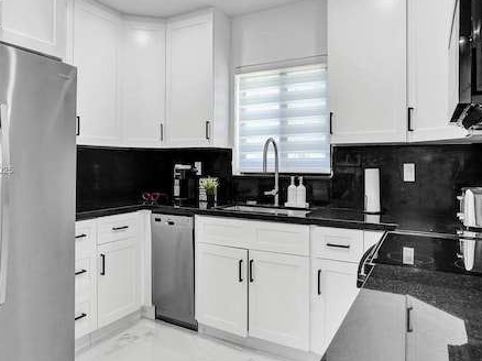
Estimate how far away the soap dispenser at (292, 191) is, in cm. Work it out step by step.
Edges: (292, 176), (291, 207)
Real span ≈ 24.4 cm
Span in pixels = √((292 - 291)² + (207 - 176)²) = 31 px
Focal length ≈ 370 px
Depth = focal length × real span / span in pixels = 370 × 24.4 / 31 = 291.2 cm
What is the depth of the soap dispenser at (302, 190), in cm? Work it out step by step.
Edges: (301, 176), (302, 208)
Real span ≈ 24.3 cm
Span in pixels = √((302 - 301)² + (208 - 176)²) = 32 px
Depth = focal length × real span / span in pixels = 370 × 24.3 / 32 = 281.0 cm
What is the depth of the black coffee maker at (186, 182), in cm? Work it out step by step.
Edges: (186, 164), (184, 204)
Real span ≈ 37.3 cm
Span in pixels = √((186 - 184)² + (204 - 164)²) = 40 px
Depth = focal length × real span / span in pixels = 370 × 37.3 / 40 = 345.0 cm
